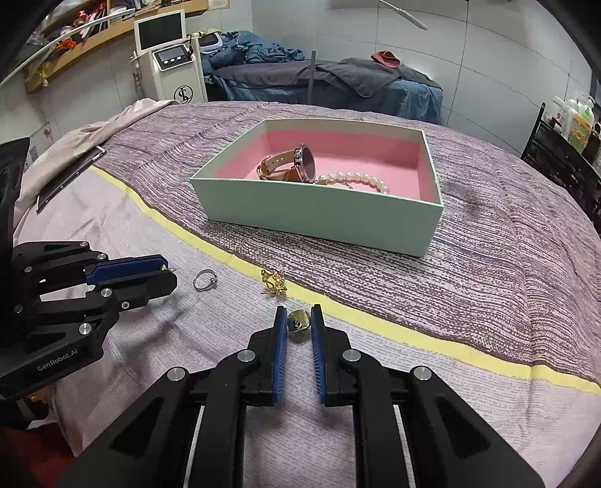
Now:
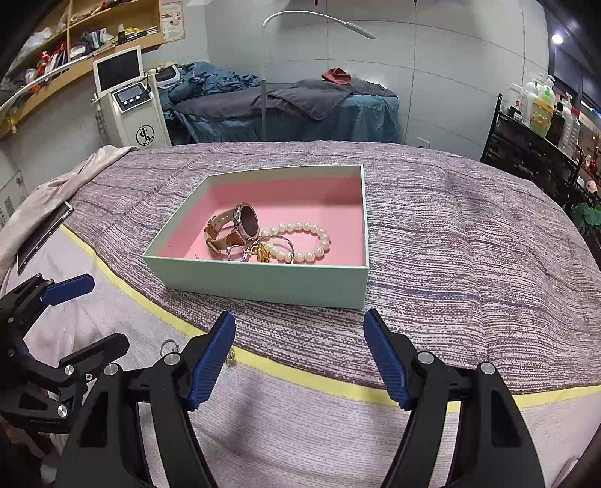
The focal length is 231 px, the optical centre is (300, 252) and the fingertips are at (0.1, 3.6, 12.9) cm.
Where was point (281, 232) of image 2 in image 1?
[339, 179]
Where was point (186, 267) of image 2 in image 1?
[243, 188]
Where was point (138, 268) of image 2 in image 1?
[176, 200]
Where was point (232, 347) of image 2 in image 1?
[284, 281]
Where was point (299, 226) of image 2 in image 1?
[358, 176]
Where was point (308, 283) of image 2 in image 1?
[376, 217]
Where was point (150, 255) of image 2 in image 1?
[200, 177]
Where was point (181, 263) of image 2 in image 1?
[237, 184]
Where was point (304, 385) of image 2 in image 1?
[364, 328]
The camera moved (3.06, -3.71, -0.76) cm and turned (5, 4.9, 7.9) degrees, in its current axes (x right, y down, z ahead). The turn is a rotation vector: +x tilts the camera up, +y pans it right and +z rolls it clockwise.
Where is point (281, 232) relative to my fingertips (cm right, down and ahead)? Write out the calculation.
Same point in image 1: (339, 179)
Lens distortion: too large to triangulate
Depth ≈ 24.1 cm
Right of the camera = (x - centre x) * depth / focal length = (281 - 300) * 24.1 / 231 = -2.0 cm
Down from the camera = (y - centre y) * depth / focal length = (232 - 252) * 24.1 / 231 = -2.1 cm
Offset = (right, down, depth) - fingertips = (-2.0, -2.1, 24.1) - (0.1, 3.6, 12.9) = (-2.1, -5.7, 11.2) cm
Between the fingers? no
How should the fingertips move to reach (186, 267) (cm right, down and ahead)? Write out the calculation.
Same point in image 1: (243, 188)
Lens distortion: small
Corrected for the turn = (243, 188) rotated by (-5, -4.9, -7.9) degrees = (216, 218)
Parallax in y = 218 - 267 = -49 px
Pixels from centre = 218 - 252 = -34 px
Depth = (focal length * move down - pixels from centre * move ahead) / parallax = (231 * (-3.71) - (-34) * (-0.76)) / (-49) = (-857.01 - 25.84) / (-49) = -882.85 / (-49) = 18.0 cm
Right of the camera ≈ -9.7 cm
Down from the camera ≈ 1.2 cm
Offset = (right, down, depth) - fingertips = (-9.7, 1.2, 18.0) - (0.1, 3.6, 12.9) = (-9.8, -2.4, 5.1) cm
Between the fingers? no
